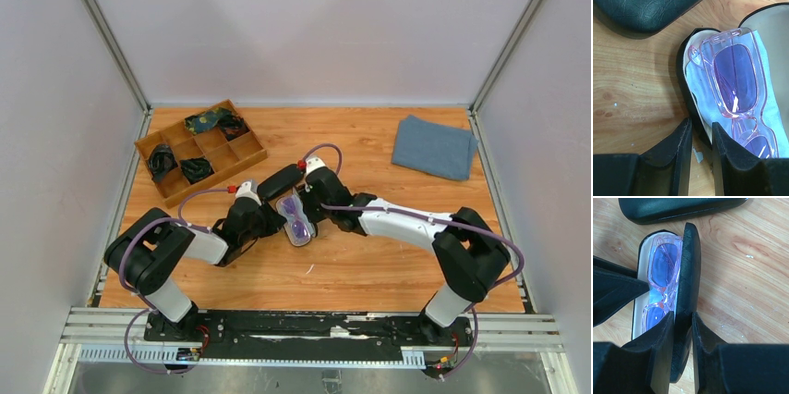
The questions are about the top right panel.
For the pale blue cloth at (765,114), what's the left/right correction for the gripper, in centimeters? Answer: Right 5.0 centimeters.
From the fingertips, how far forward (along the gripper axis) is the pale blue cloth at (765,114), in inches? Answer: Around 0.3 inches.
